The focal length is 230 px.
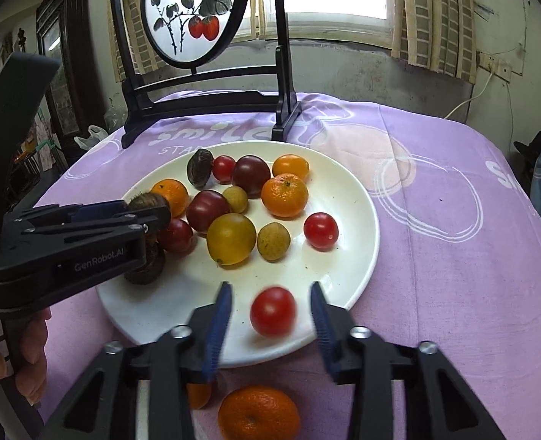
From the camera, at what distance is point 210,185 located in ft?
0.88

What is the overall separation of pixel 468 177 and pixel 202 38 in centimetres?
45.7

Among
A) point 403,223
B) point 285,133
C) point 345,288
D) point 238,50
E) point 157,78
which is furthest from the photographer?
point 157,78

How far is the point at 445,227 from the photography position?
0.19m

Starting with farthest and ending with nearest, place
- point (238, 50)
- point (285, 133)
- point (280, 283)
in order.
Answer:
point (238, 50)
point (285, 133)
point (280, 283)

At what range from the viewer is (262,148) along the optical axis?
0.28m

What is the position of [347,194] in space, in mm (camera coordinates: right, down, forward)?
(74, -25, 218)

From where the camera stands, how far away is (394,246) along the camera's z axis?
19.0cm

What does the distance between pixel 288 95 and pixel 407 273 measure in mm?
314

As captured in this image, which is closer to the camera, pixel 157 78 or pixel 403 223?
pixel 403 223

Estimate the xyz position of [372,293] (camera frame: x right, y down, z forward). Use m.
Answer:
(0.080, 0.057, 0.164)

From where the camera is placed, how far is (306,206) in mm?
229

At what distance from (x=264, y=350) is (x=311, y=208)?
0.15 metres

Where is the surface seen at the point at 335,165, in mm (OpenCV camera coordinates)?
(68, -57, 236)

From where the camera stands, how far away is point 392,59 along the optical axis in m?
0.67

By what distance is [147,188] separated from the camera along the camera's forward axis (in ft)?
0.81

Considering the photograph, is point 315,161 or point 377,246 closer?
point 377,246

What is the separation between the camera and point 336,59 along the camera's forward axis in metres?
0.76

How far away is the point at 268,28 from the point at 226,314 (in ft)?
3.42

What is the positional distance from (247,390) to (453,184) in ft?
1.02

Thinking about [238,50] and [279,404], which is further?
[238,50]

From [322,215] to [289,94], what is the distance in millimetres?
254

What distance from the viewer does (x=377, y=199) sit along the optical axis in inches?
9.13
